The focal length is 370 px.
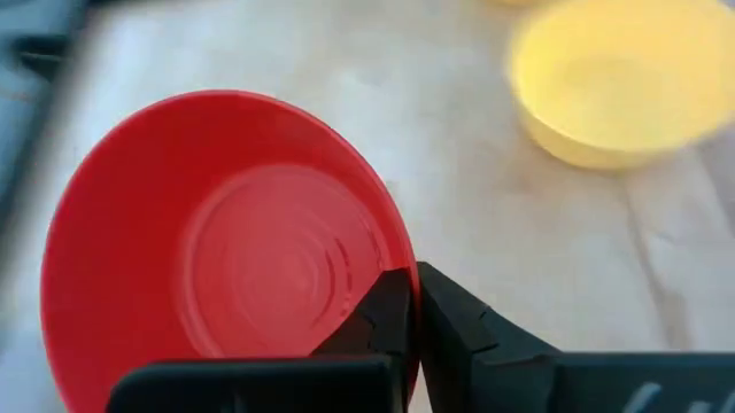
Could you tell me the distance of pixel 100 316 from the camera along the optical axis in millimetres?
127

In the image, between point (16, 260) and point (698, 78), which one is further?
point (16, 260)

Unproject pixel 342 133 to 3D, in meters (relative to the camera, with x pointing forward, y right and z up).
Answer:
(0.286, -0.021, 0.059)

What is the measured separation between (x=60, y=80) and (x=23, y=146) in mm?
86

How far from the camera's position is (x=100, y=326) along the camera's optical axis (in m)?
0.126

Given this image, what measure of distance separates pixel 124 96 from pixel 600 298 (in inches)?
17.18

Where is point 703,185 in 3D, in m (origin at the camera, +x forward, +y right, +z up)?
(0.212, 0.192, 0.015)

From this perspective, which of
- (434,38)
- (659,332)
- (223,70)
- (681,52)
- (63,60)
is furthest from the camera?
(63,60)

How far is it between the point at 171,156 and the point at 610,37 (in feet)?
0.892

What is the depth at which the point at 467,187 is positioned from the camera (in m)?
0.246

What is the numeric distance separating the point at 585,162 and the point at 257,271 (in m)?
0.195

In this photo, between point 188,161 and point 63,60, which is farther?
point 63,60

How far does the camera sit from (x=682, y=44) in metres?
0.217

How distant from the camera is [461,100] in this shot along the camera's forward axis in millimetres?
272

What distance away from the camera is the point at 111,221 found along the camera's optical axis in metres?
0.130

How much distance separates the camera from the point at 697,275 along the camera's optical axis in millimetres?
196

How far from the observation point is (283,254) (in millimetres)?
137

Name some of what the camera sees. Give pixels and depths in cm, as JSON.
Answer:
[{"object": "glossy red bowl", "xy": [218, 252], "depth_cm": 14.2}]
